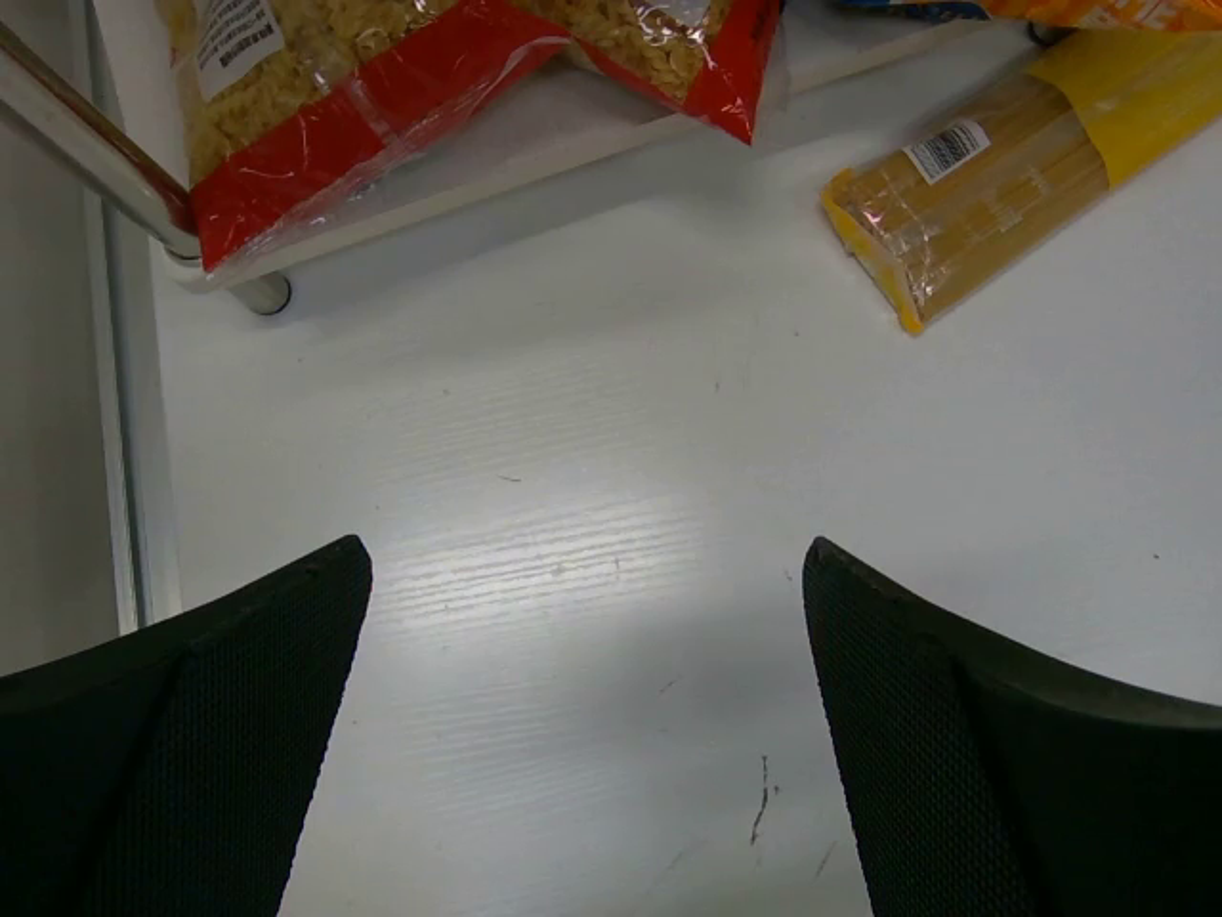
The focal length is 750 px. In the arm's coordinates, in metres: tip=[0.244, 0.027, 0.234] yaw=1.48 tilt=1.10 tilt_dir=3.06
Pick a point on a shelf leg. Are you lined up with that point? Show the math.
Shelf leg: pixel (96, 155)
Going straight down, the gripper lands at: (617, 599)
Offset right in the image ≈ -0.182 m
Offset up in the image ≈ 0.149 m
Image right, in the arm's axes = (cos(yaw), sin(yaw)) = (cos(1.48), sin(1.48)) = (0.091, 0.996)
Image up, in the arm's axes = (-sin(yaw), cos(yaw)) = (-0.996, 0.091)
Move = offset right * image right + offset up * image up = -0.182 * (0.091, 0.996) + 0.149 * (-0.996, 0.091) = (-0.165, -0.168) m
Goal = tip + move = (0.244, 0.027) + (-0.165, -0.168) = (0.079, -0.141) m
Distance to move = sqrt((-0.165)^2 + (-0.168)^2) = 0.235 m
Lined up (within 0.02 m)? 0.235 >= 0.02, so no
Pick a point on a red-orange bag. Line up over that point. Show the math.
Red-orange bag: pixel (382, 77)
Going straight down, the gripper lands at: (617, 599)
Offset right in the image ≈ -0.085 m
Offset up in the image ≈ 0.189 m
Image right, in the arm's axes = (cos(yaw), sin(yaw)) = (cos(1.48), sin(1.48)) = (0.091, 0.996)
Image up, in the arm's axes = (-sin(yaw), cos(yaw)) = (-0.996, 0.091)
Move = offset right * image right + offset up * image up = -0.085 * (0.091, 0.996) + 0.189 * (-0.996, 0.091) = (-0.196, -0.067) m
Goal = tip + move = (0.244, 0.027) + (-0.196, -0.067) = (0.048, -0.040) m
Distance to move = sqrt((-0.196)^2 + (-0.067)^2) = 0.207 m
Lined up already (within 0.02 m)? 0.207 >= 0.02, so no
